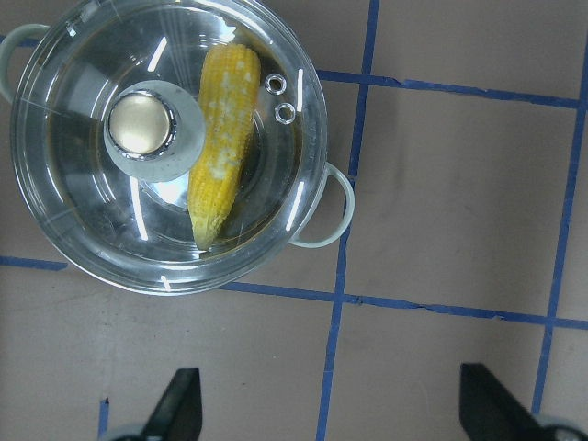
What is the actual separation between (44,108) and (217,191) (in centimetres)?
15.0

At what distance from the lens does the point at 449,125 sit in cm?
45.8

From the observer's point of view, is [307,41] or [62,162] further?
[307,41]

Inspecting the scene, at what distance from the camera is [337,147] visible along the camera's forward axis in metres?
0.459

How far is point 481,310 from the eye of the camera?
0.471 meters

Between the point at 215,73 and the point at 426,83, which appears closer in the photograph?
the point at 215,73

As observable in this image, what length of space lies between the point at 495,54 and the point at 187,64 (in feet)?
1.045

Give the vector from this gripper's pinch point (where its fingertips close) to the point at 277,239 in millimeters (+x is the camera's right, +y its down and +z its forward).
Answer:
(-27, -43, 176)

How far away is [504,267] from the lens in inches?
18.42

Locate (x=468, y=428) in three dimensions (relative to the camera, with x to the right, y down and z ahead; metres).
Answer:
(0.057, 0.068, 0.140)

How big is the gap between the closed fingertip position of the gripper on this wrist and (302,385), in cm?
34.2

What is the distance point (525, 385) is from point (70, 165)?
1.692ft

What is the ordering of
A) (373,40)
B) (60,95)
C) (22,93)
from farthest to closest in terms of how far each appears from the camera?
1. (373,40)
2. (60,95)
3. (22,93)

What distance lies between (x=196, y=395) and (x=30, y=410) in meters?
0.463

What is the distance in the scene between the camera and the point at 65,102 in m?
0.355

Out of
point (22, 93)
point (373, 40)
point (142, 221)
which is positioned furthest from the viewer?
point (373, 40)

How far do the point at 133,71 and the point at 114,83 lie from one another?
0.82 inches

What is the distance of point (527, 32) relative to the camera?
450 mm

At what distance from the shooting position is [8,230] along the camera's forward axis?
1.538ft

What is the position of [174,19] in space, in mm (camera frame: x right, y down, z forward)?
(-103, -171, 362)

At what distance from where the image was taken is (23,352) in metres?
0.478

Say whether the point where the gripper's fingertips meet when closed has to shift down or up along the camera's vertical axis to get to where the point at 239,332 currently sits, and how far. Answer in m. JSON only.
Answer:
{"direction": "down", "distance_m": 0.066}

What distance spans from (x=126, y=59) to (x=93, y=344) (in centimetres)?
30.7

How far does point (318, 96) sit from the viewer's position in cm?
32.9

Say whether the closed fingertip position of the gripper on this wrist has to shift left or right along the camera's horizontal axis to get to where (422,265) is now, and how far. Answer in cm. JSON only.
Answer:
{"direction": "right", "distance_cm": 12.7}

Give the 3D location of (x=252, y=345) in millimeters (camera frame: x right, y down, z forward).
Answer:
(-49, 139, 475)
